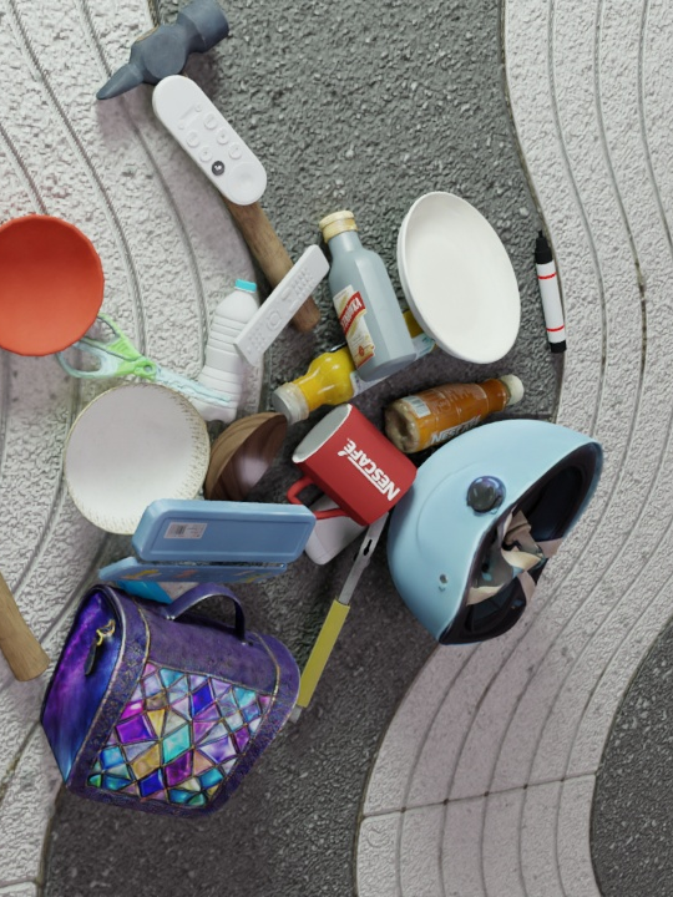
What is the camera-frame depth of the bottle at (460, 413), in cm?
124.0
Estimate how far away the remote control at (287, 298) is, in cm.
108.3
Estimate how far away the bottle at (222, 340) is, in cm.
109.6
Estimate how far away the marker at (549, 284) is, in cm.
128.0
